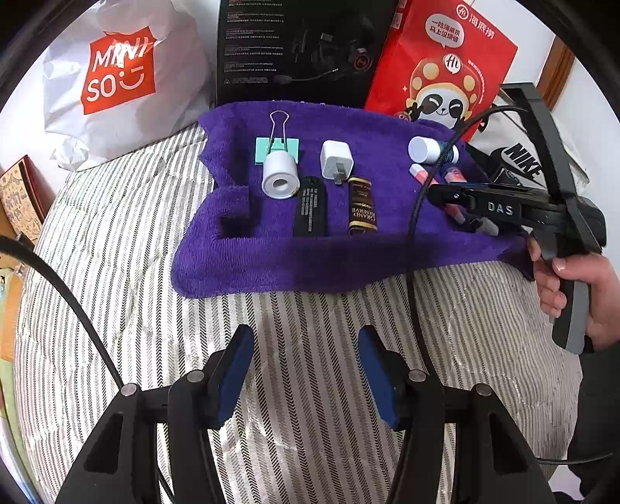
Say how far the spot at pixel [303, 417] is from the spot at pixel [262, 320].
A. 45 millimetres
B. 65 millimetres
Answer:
B
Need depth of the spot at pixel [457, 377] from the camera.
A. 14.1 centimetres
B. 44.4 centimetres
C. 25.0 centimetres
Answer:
A
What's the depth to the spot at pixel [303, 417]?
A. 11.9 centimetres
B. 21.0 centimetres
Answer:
A
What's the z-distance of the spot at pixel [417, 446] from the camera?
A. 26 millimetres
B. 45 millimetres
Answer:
B
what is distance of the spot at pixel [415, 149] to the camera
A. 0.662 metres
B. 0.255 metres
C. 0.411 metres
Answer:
B
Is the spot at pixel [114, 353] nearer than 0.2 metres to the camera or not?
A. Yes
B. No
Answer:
A
